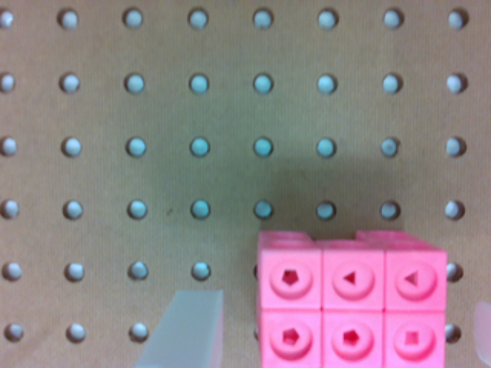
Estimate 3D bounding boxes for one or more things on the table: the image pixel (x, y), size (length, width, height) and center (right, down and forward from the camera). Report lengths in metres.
- pink plastic block: [289, 270], [0.020, 0.020, 0.040], [0.014, 0.029, 0.169] m

